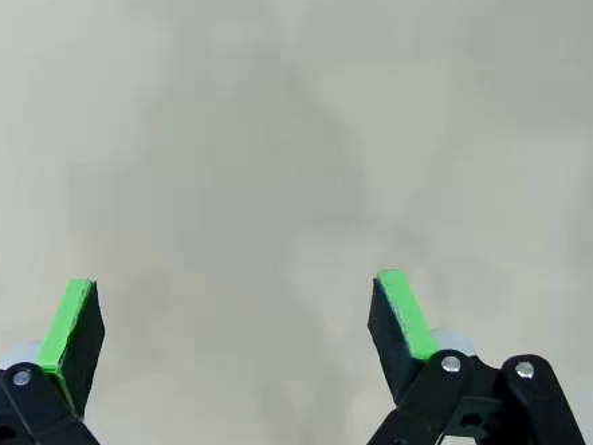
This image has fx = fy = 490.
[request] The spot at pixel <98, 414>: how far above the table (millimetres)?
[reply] 0
